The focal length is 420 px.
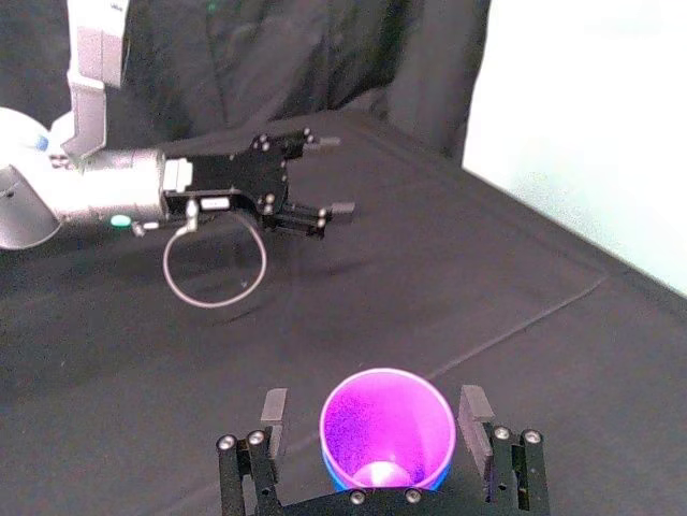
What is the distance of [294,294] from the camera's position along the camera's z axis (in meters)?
0.414

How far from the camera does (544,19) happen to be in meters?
0.723

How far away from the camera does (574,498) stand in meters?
0.262

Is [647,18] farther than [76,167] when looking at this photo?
Yes

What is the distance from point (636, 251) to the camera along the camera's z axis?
70.3 cm

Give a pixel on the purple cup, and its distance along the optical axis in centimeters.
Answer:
(386, 429), 24.5 centimeters

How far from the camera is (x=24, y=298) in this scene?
0.416 m

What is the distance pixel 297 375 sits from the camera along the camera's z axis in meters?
0.339

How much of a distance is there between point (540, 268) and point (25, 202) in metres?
0.457

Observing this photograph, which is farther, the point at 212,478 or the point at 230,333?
the point at 230,333

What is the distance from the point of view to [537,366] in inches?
13.41

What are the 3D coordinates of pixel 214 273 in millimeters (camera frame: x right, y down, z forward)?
(-139, 9, 440)

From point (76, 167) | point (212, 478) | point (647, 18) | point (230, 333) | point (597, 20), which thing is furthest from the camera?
point (597, 20)

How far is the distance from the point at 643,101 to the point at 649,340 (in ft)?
1.457

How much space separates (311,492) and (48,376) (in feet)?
0.788

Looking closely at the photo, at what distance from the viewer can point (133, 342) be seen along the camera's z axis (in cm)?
37.0

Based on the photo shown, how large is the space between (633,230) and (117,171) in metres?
0.752

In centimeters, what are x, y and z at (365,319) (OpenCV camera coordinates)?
(1.6, 5.0, 38.6)
